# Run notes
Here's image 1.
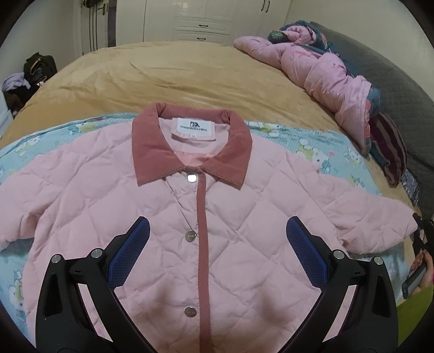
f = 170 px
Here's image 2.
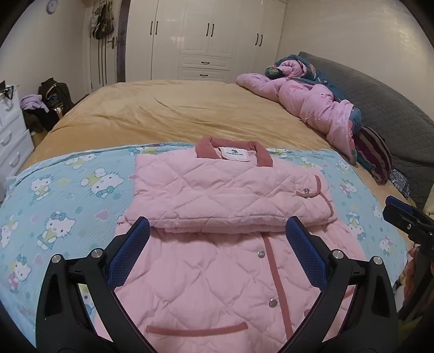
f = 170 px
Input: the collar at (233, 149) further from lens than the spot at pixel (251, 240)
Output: yes
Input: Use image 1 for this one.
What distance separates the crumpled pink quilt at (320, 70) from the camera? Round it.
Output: approx. 58 centimetres
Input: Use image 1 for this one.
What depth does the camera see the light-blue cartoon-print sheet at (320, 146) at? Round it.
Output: approx. 43 centimetres
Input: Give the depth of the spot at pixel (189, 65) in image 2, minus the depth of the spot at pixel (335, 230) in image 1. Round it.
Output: 185 centimetres
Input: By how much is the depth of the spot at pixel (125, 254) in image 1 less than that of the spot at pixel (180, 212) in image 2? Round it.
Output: 19 centimetres
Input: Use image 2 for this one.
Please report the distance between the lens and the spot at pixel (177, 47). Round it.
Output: approx. 182 centimetres
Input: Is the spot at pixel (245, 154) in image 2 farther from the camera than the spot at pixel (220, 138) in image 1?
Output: yes
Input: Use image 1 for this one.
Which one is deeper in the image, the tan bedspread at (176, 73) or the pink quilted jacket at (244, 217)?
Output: the tan bedspread
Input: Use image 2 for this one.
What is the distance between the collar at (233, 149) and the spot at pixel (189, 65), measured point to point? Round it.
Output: approx. 220 centimetres
